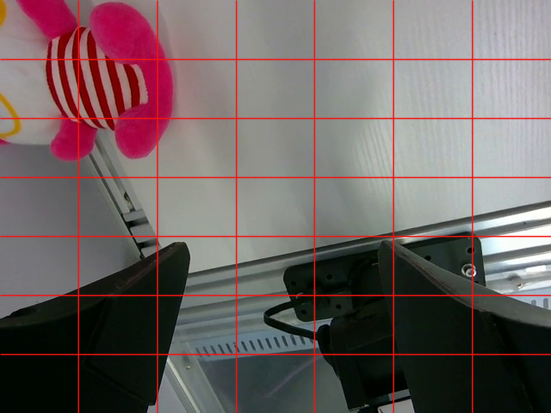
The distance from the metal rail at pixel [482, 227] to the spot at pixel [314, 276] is 6.8 in.
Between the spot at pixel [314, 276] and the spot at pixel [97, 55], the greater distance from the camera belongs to the spot at pixel [314, 276].
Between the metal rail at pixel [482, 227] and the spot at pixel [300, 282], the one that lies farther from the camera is the spot at pixel [300, 282].
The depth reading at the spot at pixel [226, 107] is 12.2 in.
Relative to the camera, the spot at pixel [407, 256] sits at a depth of 4.7 in.
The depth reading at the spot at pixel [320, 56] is 11.1 in.
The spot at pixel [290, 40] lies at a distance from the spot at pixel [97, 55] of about 5.9 in.
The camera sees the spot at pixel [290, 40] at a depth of 11.0 in.
